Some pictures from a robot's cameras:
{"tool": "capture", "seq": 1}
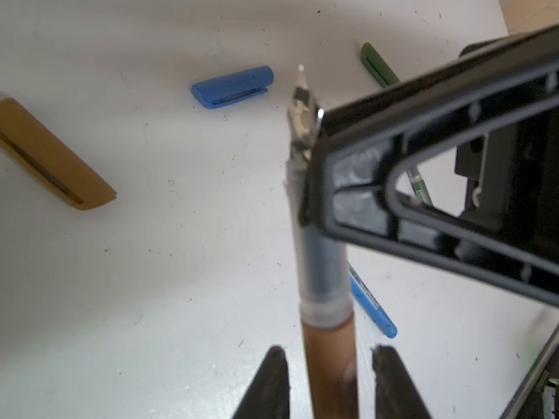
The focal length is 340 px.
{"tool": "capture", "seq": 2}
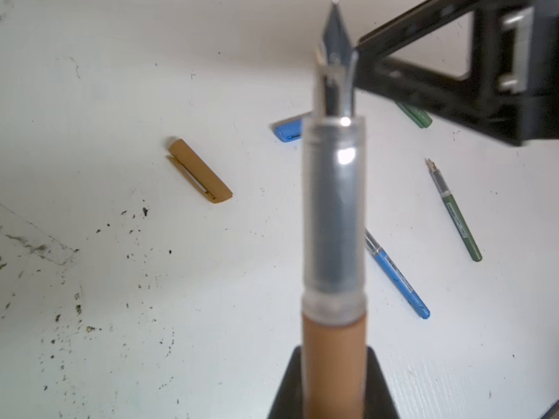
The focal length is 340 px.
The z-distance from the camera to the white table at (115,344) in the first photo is 18.3 centimetres.
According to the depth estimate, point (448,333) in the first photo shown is 31.3 centimetres from the camera.
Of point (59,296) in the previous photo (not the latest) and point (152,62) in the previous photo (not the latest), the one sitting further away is point (152,62) in the previous photo (not the latest).
